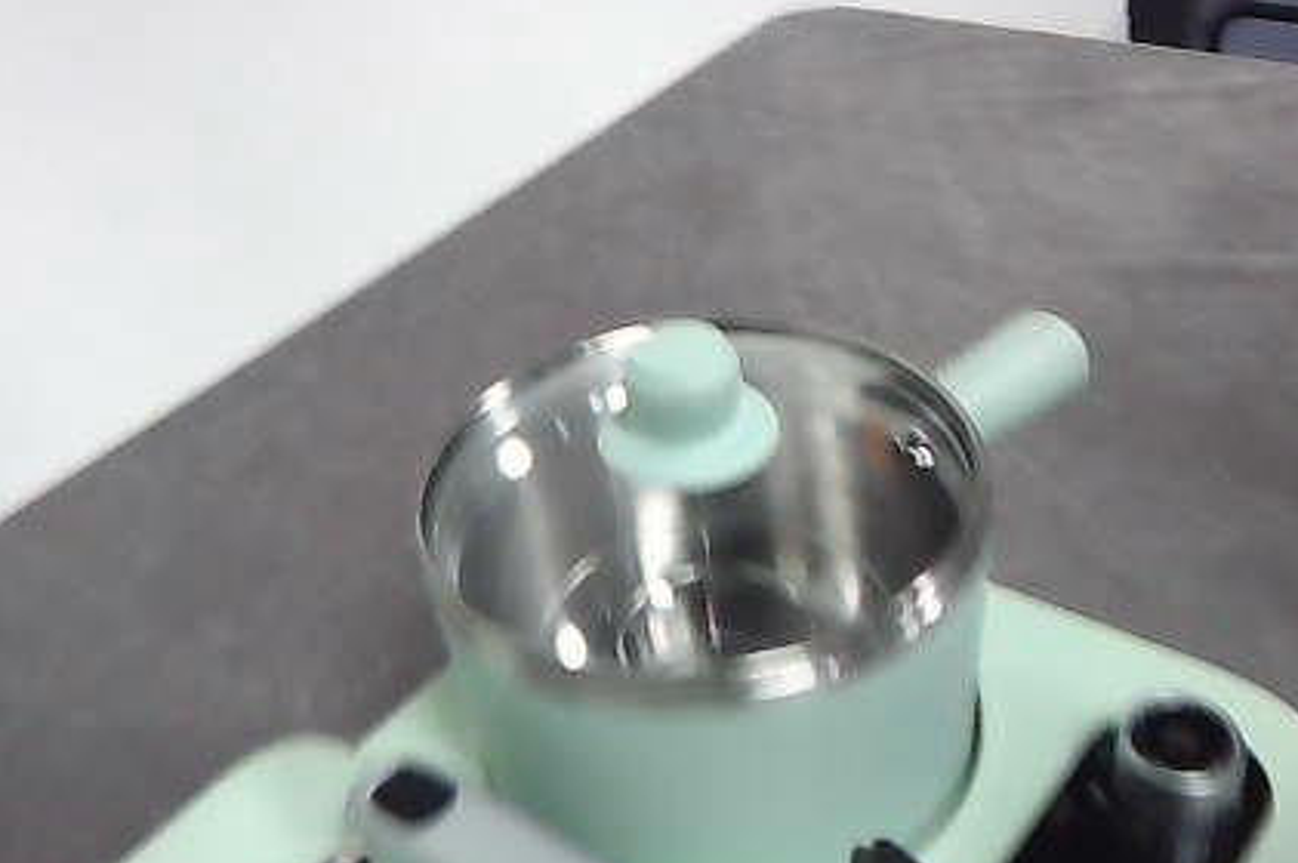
the lid at [707, 510] overall length: 6.0 inches
3D dist the mint-green knob at [695, 429] to the lid at [707, 510]: 0.9 inches
the mint-green knob at [695, 429] grasp width: 1.6 inches
width of the lid at [707, 510]: 3.9 inches
the lid at [707, 510] distance from lens: 14.7 inches
the mint-green knob at [695, 429] distance from viewpoint: 14.2 inches
